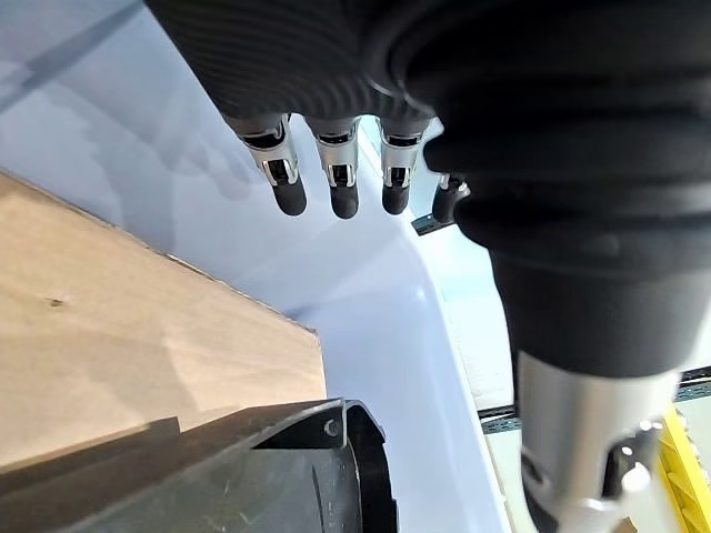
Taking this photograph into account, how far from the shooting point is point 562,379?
0.212 feet

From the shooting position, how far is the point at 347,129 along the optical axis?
13.9 cm

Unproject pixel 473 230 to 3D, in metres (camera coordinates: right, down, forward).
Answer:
(0.021, -0.011, 0.066)

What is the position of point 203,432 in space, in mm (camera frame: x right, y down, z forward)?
(-61, 56, 133)

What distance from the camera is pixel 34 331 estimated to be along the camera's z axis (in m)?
0.102

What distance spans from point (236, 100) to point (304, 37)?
0.104 ft

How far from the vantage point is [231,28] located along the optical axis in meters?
0.065

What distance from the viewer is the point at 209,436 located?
5.04 inches

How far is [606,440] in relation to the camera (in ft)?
0.213

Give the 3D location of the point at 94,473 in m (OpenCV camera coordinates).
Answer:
(-0.072, 0.050, 0.094)

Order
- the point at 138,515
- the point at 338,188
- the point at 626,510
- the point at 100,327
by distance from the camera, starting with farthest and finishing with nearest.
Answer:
the point at 338,188, the point at 100,327, the point at 138,515, the point at 626,510

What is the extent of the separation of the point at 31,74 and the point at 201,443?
150mm

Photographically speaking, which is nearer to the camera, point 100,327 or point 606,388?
point 606,388

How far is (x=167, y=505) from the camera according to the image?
0.336 feet

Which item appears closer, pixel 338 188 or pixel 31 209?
pixel 31 209

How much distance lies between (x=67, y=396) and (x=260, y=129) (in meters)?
0.100

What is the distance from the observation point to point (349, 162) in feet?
0.529

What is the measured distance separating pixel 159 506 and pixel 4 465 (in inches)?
1.53

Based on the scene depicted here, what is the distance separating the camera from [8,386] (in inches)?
3.60

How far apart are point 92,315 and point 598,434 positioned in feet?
0.488

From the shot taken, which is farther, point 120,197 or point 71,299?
point 120,197

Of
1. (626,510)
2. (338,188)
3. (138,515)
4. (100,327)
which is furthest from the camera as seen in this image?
(338,188)

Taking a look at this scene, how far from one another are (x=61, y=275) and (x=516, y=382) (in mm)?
140
